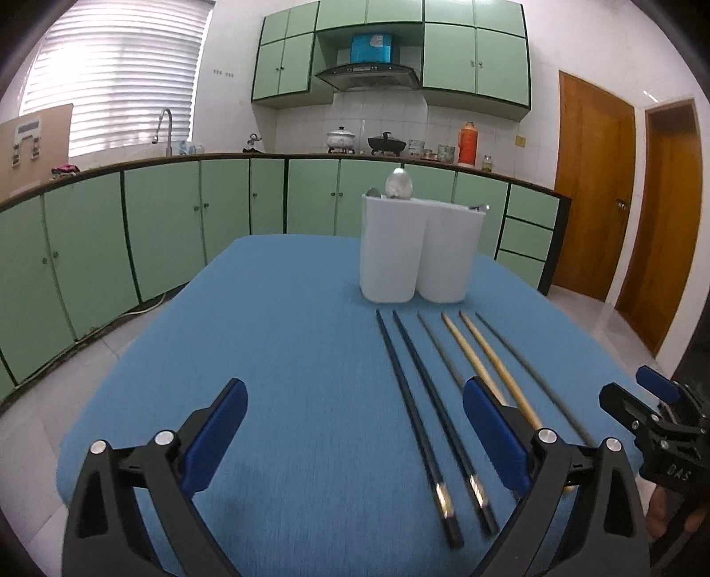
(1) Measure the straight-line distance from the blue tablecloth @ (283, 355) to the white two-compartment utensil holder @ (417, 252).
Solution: 0.187 m
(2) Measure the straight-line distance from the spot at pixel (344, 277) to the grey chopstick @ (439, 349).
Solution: 0.185 m
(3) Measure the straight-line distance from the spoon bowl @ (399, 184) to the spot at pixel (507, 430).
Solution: 0.318 m
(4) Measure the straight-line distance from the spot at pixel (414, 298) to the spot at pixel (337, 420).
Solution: 0.212 m
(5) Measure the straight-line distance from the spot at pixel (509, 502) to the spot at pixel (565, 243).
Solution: 2.536 m
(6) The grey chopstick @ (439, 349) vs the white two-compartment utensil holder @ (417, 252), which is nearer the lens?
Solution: The grey chopstick
